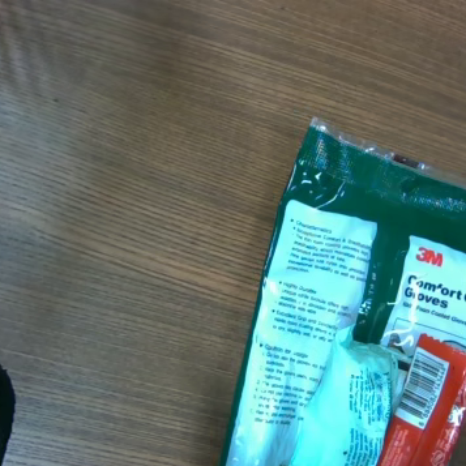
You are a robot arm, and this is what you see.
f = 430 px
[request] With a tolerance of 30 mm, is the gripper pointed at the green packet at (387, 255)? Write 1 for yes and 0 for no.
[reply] 0
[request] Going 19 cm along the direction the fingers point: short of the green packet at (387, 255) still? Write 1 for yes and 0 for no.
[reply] 0
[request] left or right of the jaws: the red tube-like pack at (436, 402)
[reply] Right for the red tube-like pack at (436, 402).
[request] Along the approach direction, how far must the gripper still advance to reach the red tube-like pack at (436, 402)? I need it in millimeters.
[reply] 64 mm.
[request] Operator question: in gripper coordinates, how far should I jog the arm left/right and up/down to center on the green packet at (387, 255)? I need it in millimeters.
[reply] You'd move 73 mm right and 38 mm down.
